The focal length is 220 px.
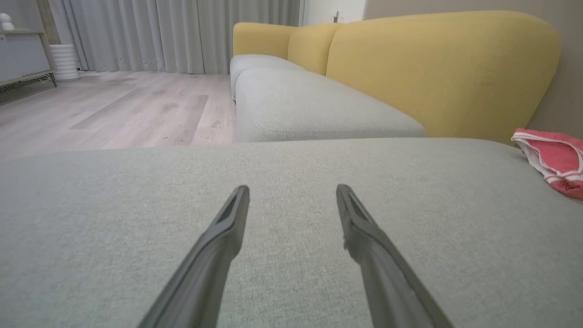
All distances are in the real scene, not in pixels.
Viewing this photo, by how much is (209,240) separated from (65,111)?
7.126 feet

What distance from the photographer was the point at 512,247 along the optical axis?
0.671 feet

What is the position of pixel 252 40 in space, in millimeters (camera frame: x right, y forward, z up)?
(-432, 2463, 1497)

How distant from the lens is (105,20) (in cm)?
269.7

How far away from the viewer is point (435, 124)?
71.9cm

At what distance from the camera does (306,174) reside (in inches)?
11.26

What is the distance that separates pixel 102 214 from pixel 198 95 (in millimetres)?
2172

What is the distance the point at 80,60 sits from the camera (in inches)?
110.93

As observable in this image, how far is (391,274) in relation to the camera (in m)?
0.063

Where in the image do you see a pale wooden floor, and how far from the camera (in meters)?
[114, 109], 1.606 meters

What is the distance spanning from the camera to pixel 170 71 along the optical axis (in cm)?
317.2

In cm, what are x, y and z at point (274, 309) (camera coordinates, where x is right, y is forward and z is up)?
(-1.1, 14.5, -8.9)

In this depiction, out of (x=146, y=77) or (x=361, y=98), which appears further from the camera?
(x=146, y=77)

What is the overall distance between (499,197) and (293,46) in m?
2.457

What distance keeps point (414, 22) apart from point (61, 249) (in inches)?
44.08

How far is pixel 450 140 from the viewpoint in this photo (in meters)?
0.487

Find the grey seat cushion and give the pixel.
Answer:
[137, 204]

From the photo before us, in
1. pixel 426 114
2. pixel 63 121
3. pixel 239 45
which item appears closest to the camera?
pixel 426 114

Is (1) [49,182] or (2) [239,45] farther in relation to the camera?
(2) [239,45]

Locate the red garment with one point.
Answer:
(558, 157)
